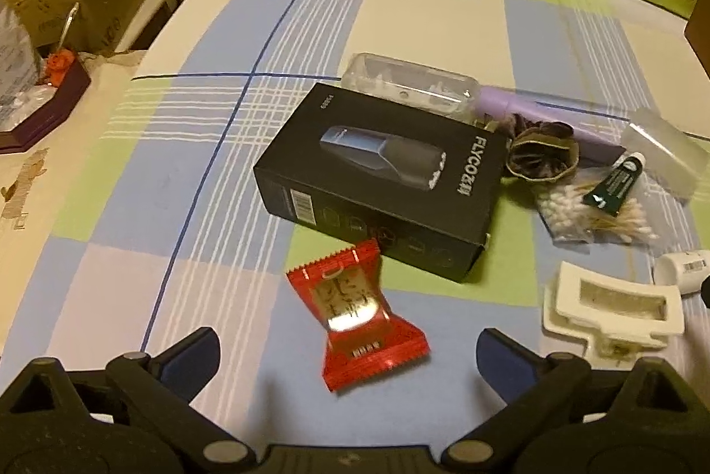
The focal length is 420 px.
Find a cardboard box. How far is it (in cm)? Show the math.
Location: (355, 166)
Opposite edges: (270, 143), (491, 211)
Apparent size = sqrt((491 - 270)^2 + (211 - 143)^2) = 231 px
Actual size: about 12.7 cm
Depth = focal length * actual size / apparent size = 420 * 12.7 / 231 = 23.1 cm
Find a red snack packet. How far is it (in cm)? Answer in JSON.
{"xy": [371, 340], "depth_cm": 19.3}
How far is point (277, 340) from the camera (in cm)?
21.9
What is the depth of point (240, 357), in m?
0.215
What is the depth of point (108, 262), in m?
0.249
